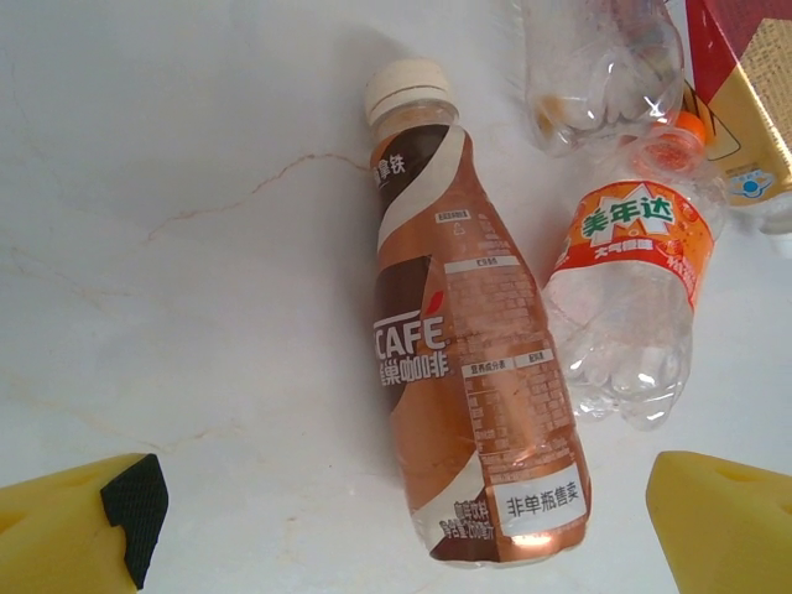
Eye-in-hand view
Which way, left or right, should the view swing so the shot moves off the brown coffee plastic bottle at pixel (464, 359) and onto the crushed orange-label bottle at pixel (630, 285)?
Answer: right
If the camera were pointing due south, would the crushed orange-label bottle at pixel (630, 285) be east or west of the brown coffee plastic bottle at pixel (464, 359)?
Answer: west
